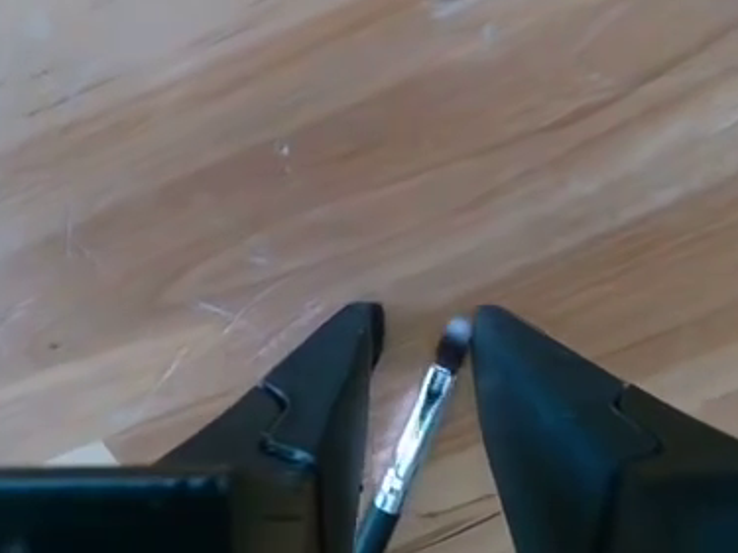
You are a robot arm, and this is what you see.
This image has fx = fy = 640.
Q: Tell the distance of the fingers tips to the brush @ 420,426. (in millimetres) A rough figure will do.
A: 21mm
